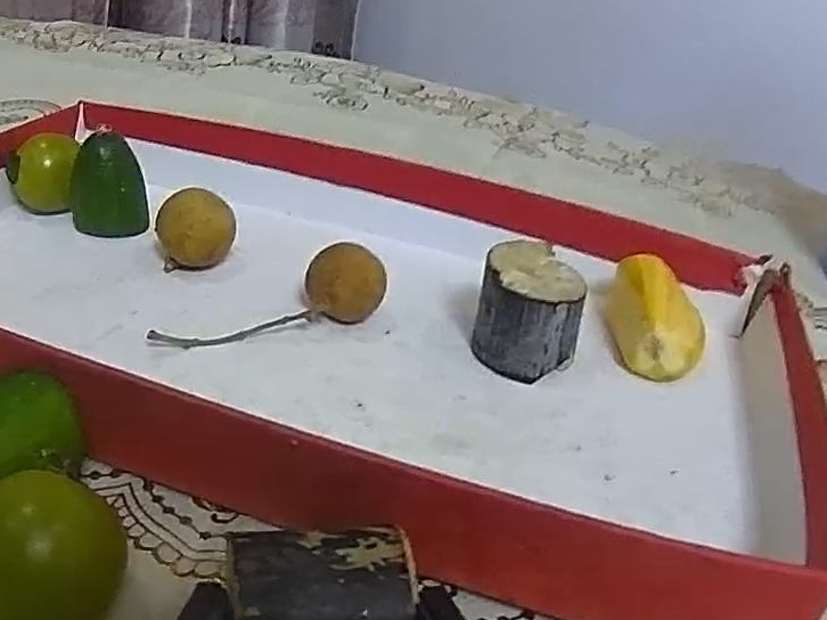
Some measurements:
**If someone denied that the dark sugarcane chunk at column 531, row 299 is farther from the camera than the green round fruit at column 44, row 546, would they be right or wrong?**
wrong

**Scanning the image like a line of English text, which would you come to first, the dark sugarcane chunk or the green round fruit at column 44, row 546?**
the green round fruit

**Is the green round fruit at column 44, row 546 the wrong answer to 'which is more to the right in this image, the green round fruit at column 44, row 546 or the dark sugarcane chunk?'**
yes

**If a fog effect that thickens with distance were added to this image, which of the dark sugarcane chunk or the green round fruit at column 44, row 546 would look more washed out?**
the dark sugarcane chunk

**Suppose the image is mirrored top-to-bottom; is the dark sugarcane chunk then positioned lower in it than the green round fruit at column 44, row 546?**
yes

